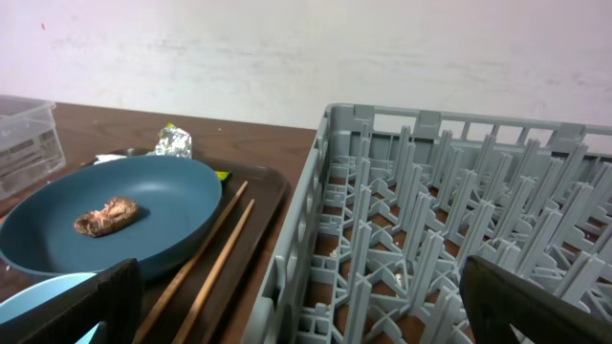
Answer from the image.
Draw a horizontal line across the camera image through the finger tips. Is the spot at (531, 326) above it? no
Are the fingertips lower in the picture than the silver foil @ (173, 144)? yes
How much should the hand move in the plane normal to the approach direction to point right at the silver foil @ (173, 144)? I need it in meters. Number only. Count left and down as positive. 0.201, 0.090
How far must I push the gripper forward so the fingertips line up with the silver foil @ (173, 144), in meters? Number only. 0.375
